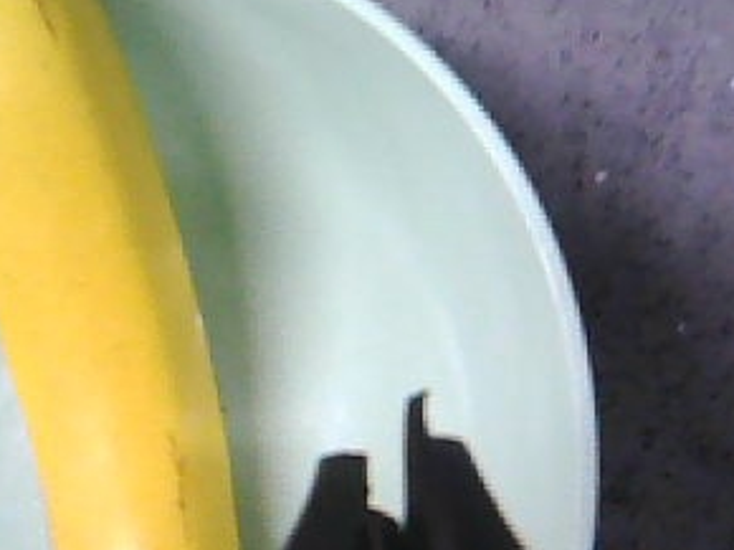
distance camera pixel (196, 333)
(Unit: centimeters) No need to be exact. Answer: 26 centimeters
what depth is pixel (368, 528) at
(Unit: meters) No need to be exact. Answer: 0.10 meters
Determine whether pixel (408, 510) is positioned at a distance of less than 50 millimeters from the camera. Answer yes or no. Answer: No
